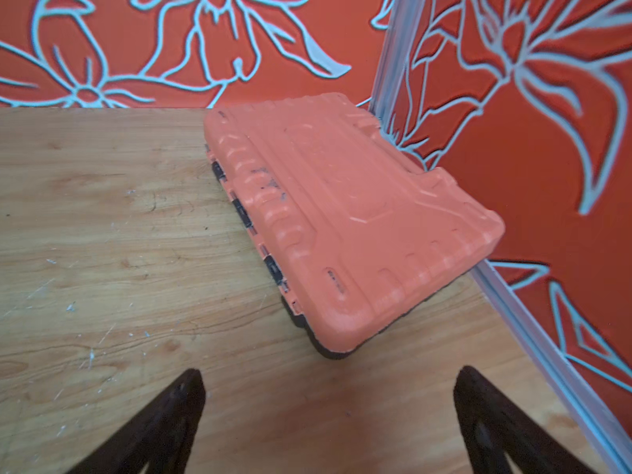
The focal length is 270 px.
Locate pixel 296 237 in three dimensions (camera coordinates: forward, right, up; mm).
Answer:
(188, -13, 0)

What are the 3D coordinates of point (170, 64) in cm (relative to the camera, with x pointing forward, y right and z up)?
(38.9, -20.9, 23.1)

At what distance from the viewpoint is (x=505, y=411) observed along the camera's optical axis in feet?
0.23

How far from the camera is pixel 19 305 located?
0.20m

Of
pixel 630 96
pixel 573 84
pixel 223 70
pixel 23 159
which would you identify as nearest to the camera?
pixel 630 96

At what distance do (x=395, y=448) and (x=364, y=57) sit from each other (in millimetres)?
495

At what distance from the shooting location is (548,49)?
0.23 m

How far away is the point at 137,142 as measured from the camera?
13.56 inches

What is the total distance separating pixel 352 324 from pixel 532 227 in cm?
24.4

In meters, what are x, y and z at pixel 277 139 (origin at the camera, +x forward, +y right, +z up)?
(0.266, -0.037, 0.091)

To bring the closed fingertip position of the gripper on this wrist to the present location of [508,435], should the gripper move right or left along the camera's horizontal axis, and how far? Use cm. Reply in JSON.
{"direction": "right", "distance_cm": 4.5}

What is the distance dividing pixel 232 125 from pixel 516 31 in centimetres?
30.0

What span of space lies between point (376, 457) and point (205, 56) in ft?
1.57

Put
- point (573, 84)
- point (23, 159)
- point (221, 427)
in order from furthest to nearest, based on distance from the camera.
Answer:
point (23, 159) → point (573, 84) → point (221, 427)

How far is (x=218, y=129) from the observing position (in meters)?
0.27

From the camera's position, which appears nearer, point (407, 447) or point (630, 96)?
point (407, 447)

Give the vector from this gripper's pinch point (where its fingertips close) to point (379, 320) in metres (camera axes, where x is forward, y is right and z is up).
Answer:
(0.066, 0.033, 0.001)

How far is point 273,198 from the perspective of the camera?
21.0 centimetres

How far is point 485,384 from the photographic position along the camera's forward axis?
8.1 cm

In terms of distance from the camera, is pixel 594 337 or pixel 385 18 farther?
pixel 385 18

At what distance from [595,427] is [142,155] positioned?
541 millimetres

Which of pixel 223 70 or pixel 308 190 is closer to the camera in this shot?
pixel 308 190

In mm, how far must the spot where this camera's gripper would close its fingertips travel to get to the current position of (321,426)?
95

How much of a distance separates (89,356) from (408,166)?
29.5 centimetres

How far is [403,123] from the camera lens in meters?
0.43

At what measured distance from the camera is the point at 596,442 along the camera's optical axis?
0.23 m

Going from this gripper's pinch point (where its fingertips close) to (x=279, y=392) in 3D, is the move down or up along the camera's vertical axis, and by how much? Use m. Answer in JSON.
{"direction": "down", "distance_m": 0.047}
